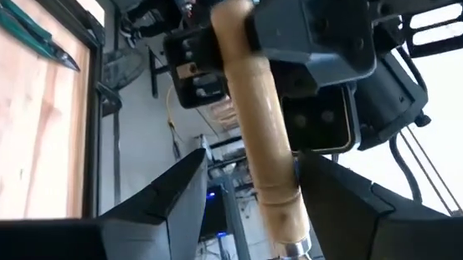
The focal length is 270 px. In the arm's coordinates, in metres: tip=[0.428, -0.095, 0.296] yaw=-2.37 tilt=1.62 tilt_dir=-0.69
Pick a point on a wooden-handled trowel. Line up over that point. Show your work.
Wooden-handled trowel: at (253, 120)
Where the gripper would land: left of the picture
Error right in the picture ≈ -0.018 m, ignoring height (the point only appears right of the landing spot because of the viewpoint)
Error up in the picture ≈ -0.012 m
Picture right, in the arm's axes = (cos(yaw), sin(yaw)) = (cos(-2.37), sin(-2.37)) = (-0.717, -0.697)
Picture up, in the arm's axes = (-sin(yaw), cos(yaw)) = (0.697, -0.717)
Move = error right × picture right + error up × picture up = -0.018 × (-0.717, -0.697) + (-0.012) × (0.697, -0.717) = (0.005, 0.021) m
New position = tip + move = (0.428, -0.095) + (0.005, 0.021) = (0.433, -0.074) m
Distance to move = √(0.005² + 0.021²) = 0.022 m
Already lined up (within 0.02 m)? 0.022 ≥ 0.02, so no
